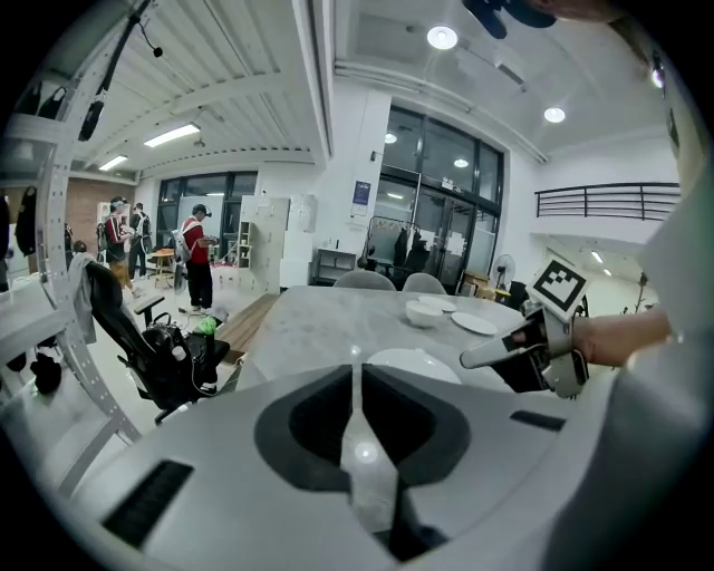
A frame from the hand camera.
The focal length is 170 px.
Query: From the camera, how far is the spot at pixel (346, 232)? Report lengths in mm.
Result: 3186 mm
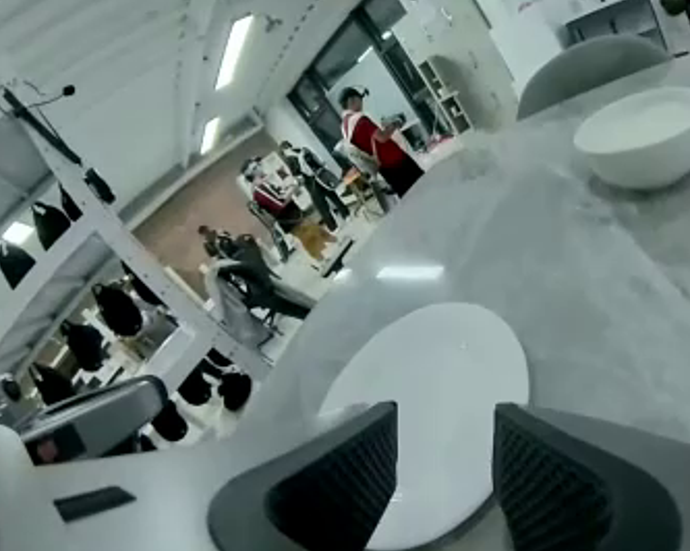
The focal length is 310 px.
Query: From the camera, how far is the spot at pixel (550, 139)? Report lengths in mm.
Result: 307 mm
